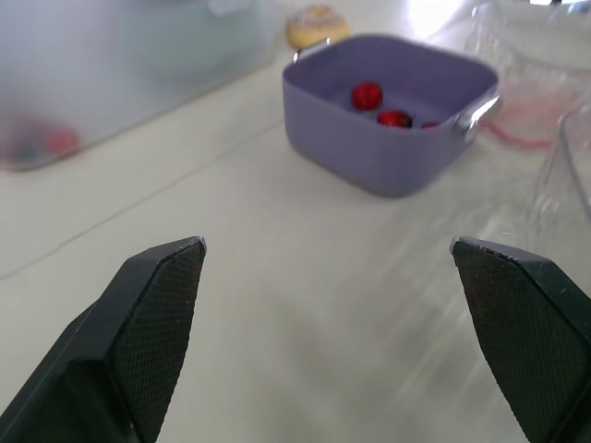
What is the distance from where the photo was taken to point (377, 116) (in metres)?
0.339

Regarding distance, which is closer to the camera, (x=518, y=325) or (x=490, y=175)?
(x=518, y=325)

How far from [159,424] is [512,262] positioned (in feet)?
0.254

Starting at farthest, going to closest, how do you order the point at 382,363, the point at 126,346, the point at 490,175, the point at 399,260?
the point at 490,175
the point at 399,260
the point at 382,363
the point at 126,346

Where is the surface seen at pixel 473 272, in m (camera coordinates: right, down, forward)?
(0.044, 0.013, 0.090)

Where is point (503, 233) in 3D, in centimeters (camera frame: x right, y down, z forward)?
(14.0, 0.8, 24.3)

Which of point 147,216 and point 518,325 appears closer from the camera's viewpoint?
point 518,325

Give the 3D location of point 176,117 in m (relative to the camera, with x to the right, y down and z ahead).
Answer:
(-0.119, -0.102, 0.359)

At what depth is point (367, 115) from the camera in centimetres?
35.1

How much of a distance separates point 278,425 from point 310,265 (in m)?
0.093

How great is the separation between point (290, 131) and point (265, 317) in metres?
0.163

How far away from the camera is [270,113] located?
0.358m

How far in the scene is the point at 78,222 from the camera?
257 mm

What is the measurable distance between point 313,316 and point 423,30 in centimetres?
47.2

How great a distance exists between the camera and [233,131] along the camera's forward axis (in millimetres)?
338

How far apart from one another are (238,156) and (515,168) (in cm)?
22.7

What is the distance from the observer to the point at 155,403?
0.220ft

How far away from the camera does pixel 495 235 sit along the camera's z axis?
0.791 feet

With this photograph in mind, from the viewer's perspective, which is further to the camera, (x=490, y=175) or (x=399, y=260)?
(x=490, y=175)

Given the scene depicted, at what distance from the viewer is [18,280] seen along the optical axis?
22.2cm

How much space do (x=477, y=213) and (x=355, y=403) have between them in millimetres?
161

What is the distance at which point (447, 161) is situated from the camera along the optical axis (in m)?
0.280

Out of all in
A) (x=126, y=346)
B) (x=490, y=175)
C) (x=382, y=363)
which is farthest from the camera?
(x=490, y=175)
